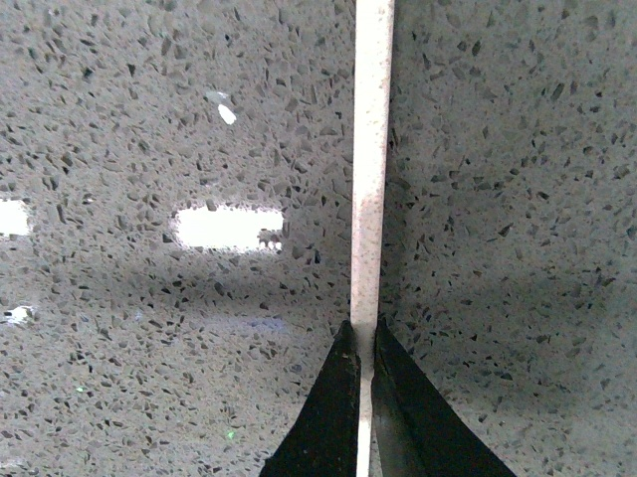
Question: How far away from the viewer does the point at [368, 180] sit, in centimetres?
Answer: 8.6 centimetres

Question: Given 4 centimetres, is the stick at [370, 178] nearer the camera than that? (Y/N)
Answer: N

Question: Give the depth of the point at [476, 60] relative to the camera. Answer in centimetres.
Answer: 8.0 centimetres

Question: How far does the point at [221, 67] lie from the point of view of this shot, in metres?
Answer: 0.083 metres

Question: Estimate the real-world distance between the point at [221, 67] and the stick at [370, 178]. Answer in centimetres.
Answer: 3.9 centimetres

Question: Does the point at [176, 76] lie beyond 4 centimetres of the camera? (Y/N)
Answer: Y

